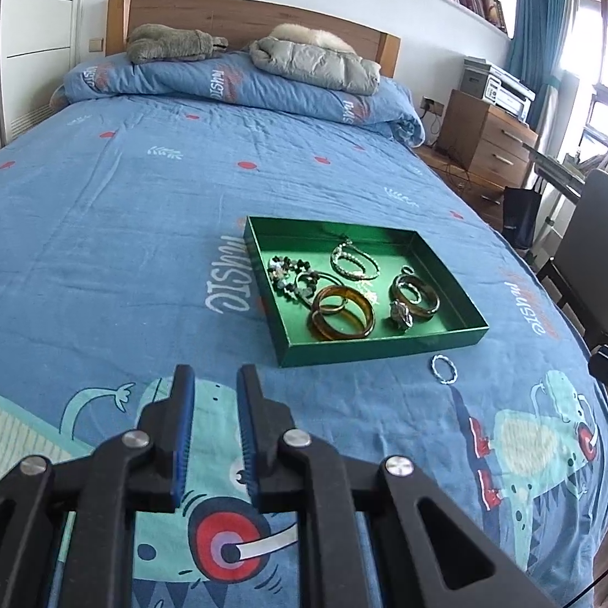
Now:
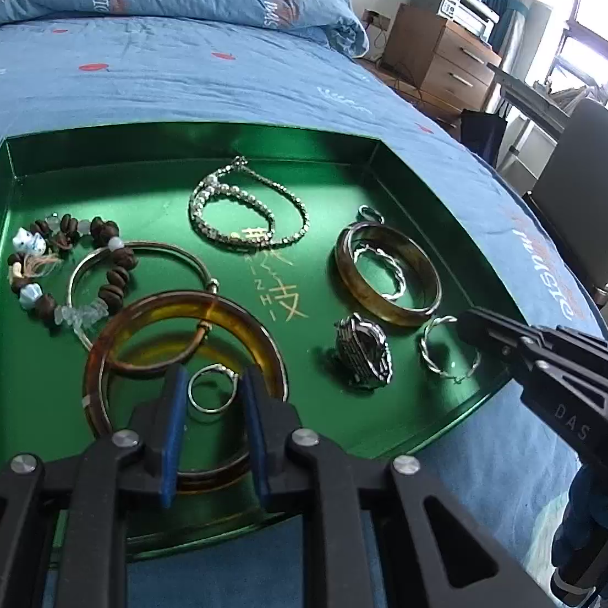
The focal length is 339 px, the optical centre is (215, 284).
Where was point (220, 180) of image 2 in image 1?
[342, 250]
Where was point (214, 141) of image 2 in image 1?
[336, 231]
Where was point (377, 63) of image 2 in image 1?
[433, 147]
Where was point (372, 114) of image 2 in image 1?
[419, 207]
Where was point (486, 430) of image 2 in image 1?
[459, 360]
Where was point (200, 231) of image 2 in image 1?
[337, 270]
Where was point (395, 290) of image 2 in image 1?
[416, 299]
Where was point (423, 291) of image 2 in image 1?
[430, 304]
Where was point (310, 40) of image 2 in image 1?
[378, 134]
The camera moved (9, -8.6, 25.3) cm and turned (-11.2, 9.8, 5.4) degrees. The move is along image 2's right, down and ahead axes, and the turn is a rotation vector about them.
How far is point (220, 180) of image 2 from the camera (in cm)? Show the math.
Same point in image 1: (342, 250)
Lens distortion: too large to triangulate
Depth ≈ 21.9 cm
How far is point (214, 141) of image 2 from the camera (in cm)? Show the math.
Same point in image 1: (336, 231)
Lens distortion: too large to triangulate
Depth ≈ 21.9 cm
